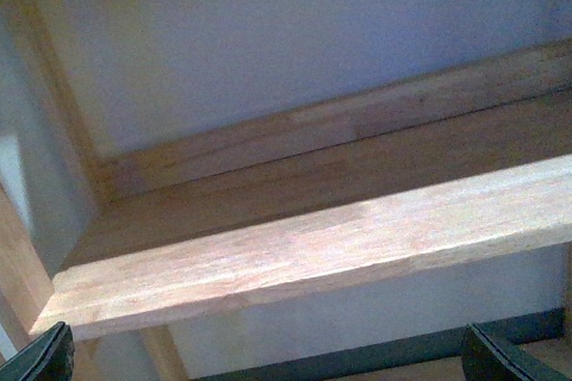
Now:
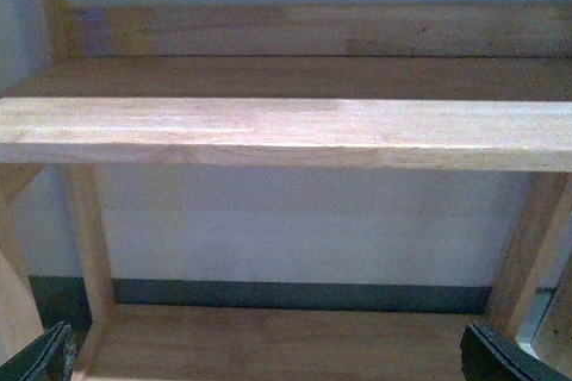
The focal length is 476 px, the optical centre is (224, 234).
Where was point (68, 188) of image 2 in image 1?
hidden
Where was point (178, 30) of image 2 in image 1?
[200, 157]
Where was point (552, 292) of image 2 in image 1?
out of view
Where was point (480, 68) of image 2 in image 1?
[485, 126]
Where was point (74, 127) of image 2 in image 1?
[139, 293]
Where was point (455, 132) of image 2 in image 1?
[476, 221]
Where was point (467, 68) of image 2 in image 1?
[472, 129]
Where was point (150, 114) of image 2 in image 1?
[199, 261]
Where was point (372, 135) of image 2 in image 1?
[400, 242]
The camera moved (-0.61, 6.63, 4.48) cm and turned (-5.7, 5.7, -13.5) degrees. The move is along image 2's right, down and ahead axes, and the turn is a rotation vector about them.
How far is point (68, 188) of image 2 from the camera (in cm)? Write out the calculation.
Same point in image 1: hidden, so can't triangulate
Depth by eye ≈ 63.2 cm
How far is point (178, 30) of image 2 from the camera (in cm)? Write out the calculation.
Same point in image 1: (200, 157)
Lens distortion: small
Without the rotation = (200, 157) rotated by (5.7, -5.7, 13.5) degrees = (176, 98)
Parallax in y = 98 − 30 = 68 px
Pixels from centre = 98 − 234 = -136 px
Depth = (focal length × move down − pixels from centre × move ahead) ÷ parallax = (476 × 6.63 − (-136) × 4.48) ÷ 68 = (3155.88 − (-609.28)) ÷ 68 = 3765.16 ÷ 68 = 55.4 cm
